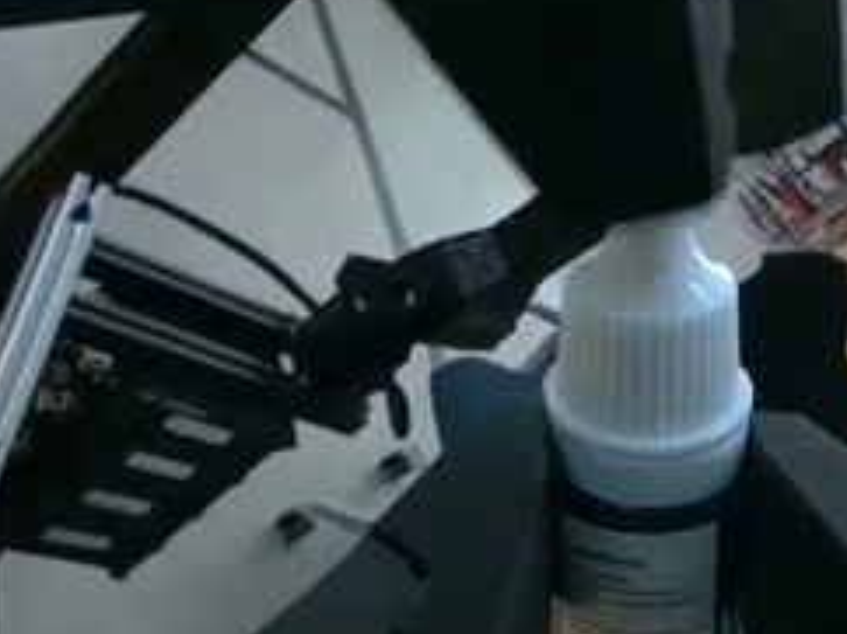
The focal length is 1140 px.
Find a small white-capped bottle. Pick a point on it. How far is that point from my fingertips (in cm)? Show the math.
Where the fingertips would meet: at (657, 451), depth ≈ 11.0 cm
Small white-capped bottle: at (649, 387), depth ≈ 9.0 cm
Forward = object depth − fingertip depth = 9.0 − 11.0 = -2.0 cm
Right of the fingertips ≈ -0.2 cm
Down from the fingertips ≈ -0.8 cm
Distance = √(forward² + right² + down²) = √((-2.0)² + (-0.2)² + (-0.8)²) = 2.2 cm
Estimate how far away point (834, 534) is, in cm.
7.9
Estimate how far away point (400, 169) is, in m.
3.42
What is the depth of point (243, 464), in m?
0.74
